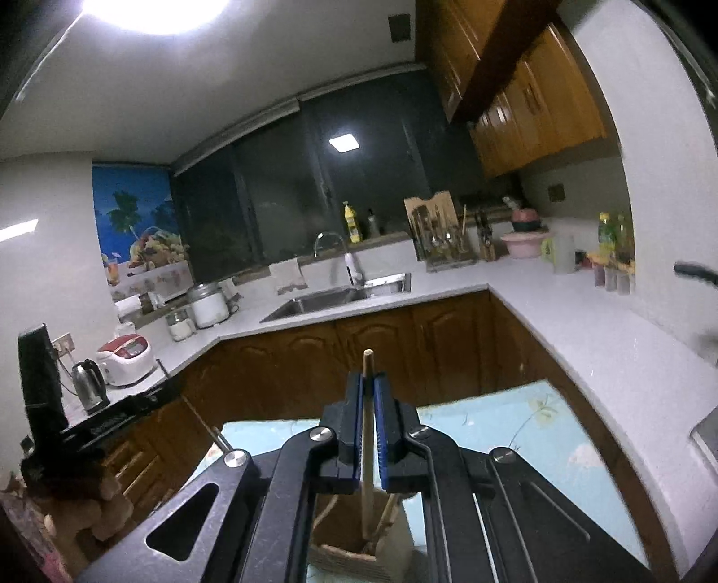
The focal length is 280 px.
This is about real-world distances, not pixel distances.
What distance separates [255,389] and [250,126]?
190.1cm

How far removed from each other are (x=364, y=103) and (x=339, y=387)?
186.4cm

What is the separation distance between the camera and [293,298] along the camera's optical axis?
1830 mm

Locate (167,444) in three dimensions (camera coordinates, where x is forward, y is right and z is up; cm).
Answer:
(88.7, -88.2, -61.2)

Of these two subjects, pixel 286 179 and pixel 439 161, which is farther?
pixel 286 179

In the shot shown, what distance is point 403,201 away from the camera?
1.538 metres

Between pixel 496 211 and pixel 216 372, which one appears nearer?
pixel 216 372

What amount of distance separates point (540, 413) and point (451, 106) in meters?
1.594

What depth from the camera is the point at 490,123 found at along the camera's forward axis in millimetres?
1074

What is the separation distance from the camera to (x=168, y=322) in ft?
5.031

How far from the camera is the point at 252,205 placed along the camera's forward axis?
190.7 centimetres

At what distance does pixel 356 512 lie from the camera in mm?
238

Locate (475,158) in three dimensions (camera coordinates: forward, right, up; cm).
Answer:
(153.9, 73.6, 99.5)

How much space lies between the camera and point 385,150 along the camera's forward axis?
1.643 metres

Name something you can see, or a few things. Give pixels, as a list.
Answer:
- wooden chopstick (368, 372)
- wooden utensil holder (359, 556)

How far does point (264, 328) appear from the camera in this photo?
4.387 feet

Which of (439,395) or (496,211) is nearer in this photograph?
(439,395)

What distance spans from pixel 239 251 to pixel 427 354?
1641 mm
